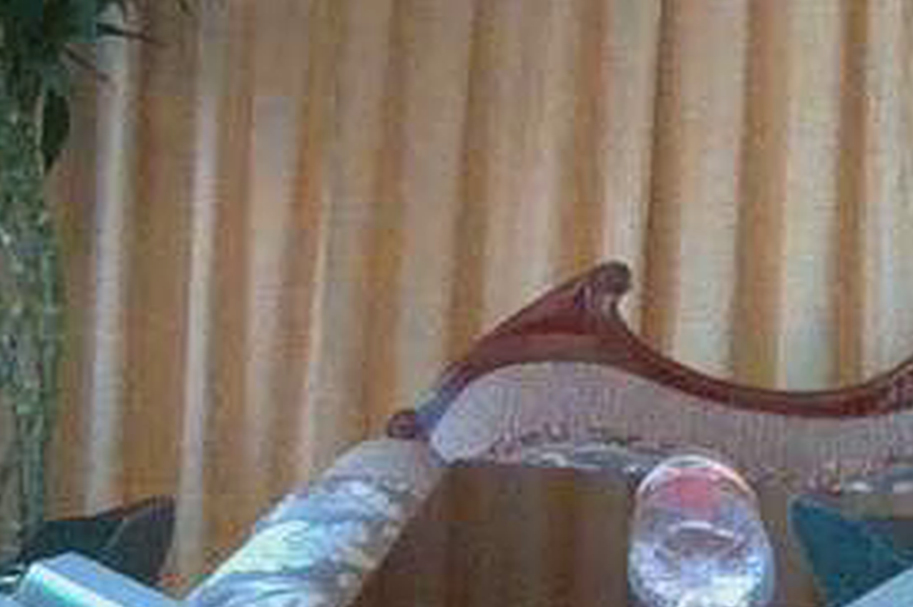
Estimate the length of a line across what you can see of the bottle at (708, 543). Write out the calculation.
Real size ≈ 6.4 cm
Edges: (629, 543), (771, 543)
Apparent size = 771 - 629 = 142 px
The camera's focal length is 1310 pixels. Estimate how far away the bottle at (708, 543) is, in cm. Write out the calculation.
Depth = focal length × real size / apparent size = 1310 × 6.4 / 142 = 59.0 cm
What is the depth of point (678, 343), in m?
2.57
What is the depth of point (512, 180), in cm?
262.4
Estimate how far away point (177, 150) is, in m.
2.72
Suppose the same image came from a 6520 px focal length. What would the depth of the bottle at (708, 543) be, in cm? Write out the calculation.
Depth = focal length × real size / apparent size = 6520 × 6.4 / 142 = 293.9 cm
